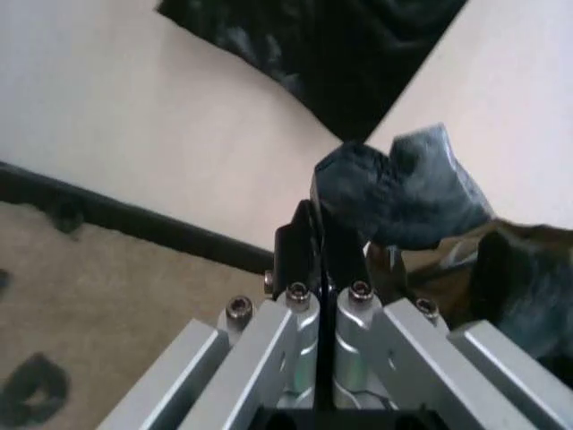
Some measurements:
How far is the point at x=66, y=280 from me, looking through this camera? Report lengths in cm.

The point at x=66, y=280 sits about 41.3 cm away.

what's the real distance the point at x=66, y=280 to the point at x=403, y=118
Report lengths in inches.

Straight line: 21.9 in.

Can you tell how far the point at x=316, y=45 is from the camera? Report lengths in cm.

38.0 cm.

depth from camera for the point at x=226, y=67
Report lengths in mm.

About 398 mm from the camera.

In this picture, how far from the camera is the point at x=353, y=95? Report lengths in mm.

Looks like 407 mm.

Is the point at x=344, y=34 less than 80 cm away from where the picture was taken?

yes

